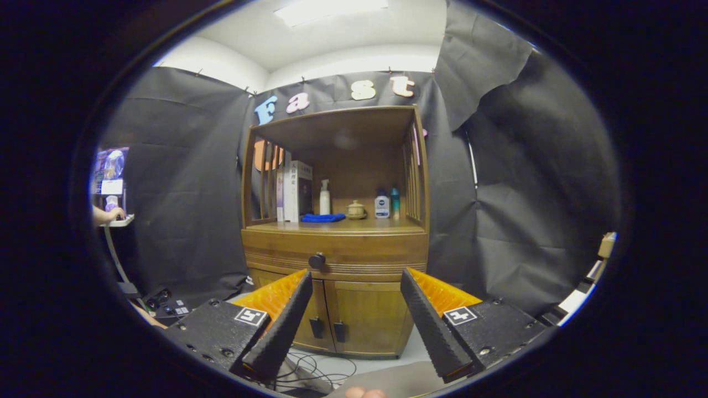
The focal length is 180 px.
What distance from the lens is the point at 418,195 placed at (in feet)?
1.641

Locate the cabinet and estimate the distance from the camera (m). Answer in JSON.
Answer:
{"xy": [337, 276], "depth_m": 0.431}

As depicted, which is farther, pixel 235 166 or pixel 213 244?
pixel 235 166

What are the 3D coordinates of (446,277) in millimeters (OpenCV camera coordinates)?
(537, 537, 908)

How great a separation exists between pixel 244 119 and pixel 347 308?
1.819 meters

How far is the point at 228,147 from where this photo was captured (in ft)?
3.653

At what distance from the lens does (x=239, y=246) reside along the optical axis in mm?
1191

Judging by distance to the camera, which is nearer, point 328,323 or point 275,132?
point 328,323

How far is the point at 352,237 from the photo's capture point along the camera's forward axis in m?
0.425

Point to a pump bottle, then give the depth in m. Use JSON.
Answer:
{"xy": [324, 197], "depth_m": 0.755}

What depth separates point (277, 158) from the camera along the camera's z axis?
2.212 feet

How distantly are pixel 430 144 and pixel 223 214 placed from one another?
1588 mm

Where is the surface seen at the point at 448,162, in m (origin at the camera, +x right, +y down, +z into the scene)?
(0.539, -0.266, 0.950)

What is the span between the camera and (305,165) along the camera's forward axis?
28.73 inches

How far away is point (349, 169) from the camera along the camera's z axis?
31.16 inches

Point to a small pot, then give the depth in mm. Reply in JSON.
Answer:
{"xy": [355, 210], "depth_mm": 703}

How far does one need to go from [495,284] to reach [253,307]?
890 millimetres

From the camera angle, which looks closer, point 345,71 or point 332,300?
point 332,300

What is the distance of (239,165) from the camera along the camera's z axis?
3.842 ft

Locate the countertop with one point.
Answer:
[332, 225]

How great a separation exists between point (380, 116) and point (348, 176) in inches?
14.58
